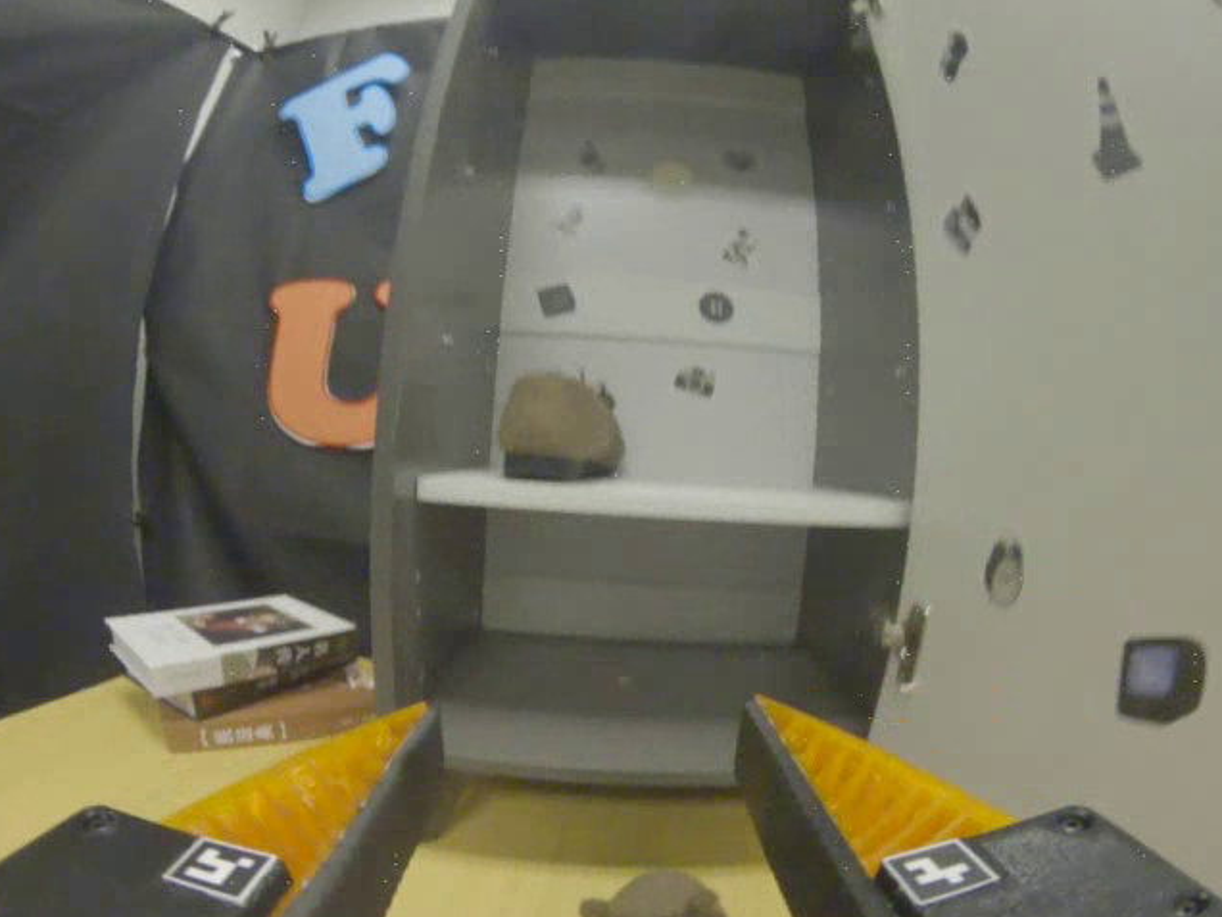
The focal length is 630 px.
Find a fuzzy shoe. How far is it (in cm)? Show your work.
Location: (556, 416)
Opposite edges: (498, 426), (617, 426)
Size in pixels = 617 - 498 = 119 px
Real size ~ 8.8 cm
Distance = focal length * real size / size in pixels = 630 * 8.8 / 119 = 46.6 cm
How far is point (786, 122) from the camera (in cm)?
62.6
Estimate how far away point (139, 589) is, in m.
0.909
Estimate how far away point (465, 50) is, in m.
0.374
